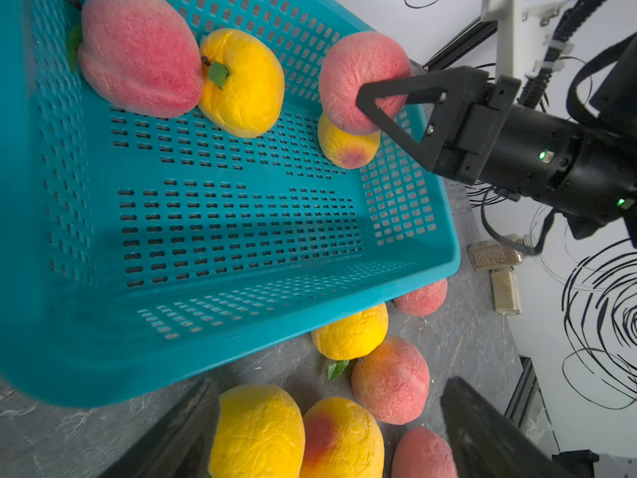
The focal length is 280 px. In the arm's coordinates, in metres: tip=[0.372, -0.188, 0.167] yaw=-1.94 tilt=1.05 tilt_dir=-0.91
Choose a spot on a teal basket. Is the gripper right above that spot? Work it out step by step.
Teal basket: pixel (173, 243)
Going straight down, the gripper lands at: (185, 366)
Offset right in the picture ≈ -0.025 m
Offset up in the picture ≈ 0.084 m
Picture right, in the arm's axes = (cos(yaw), sin(yaw)) = (cos(-1.94), sin(-1.94)) = (-0.361, -0.933)
Picture up, in the arm's axes = (-sin(yaw), cos(yaw)) = (0.933, -0.361)
Move = offset right · picture right + offset up · picture up = -0.025 · (-0.361, -0.933) + 0.084 · (0.933, -0.361) = (0.087, -0.007) m
New position = tip + move = (0.372, -0.188) + (0.087, -0.007) = (0.459, -0.195) m
Distance to move = √(0.087² + (-0.007)²) = 0.087 m
Lined up (within 0.02 m)? 0.087 ≥ 0.02, so no
